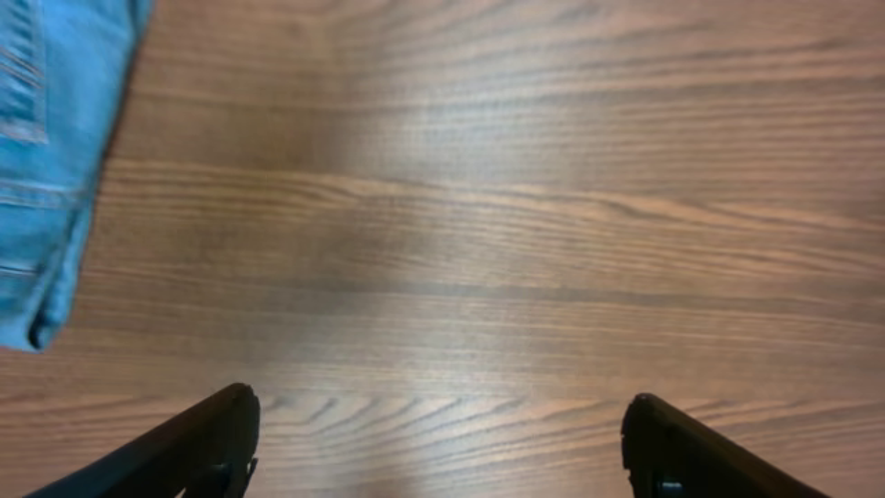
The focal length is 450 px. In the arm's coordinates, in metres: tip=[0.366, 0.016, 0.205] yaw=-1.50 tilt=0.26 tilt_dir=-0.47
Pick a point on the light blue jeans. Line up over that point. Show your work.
Light blue jeans: at (69, 39)
Going straight down, the gripper lands at: (400, 225)
Error right in the image ≈ -0.167 m
Error up in the image ≈ 0.105 m
Image right, in the arm's axes = (cos(yaw), sin(yaw)) = (cos(-1.50), sin(-1.50)) = (0.071, -0.997)
Image up, in the arm's axes = (-sin(yaw), cos(yaw)) = (0.997, 0.071)
Move = error right * image right + error up * image up = -0.167 * (0.071, -0.997) + 0.105 * (0.997, 0.071) = (0.093, 0.174) m
Target = tip + move = (0.366, 0.016) + (0.093, 0.174) = (0.459, 0.190) m
Length of the move = sqrt(0.093^2 + 0.174^2) = 0.197 m
Lined up before the move (within 0.02 m)? 0.197 >= 0.02, so no
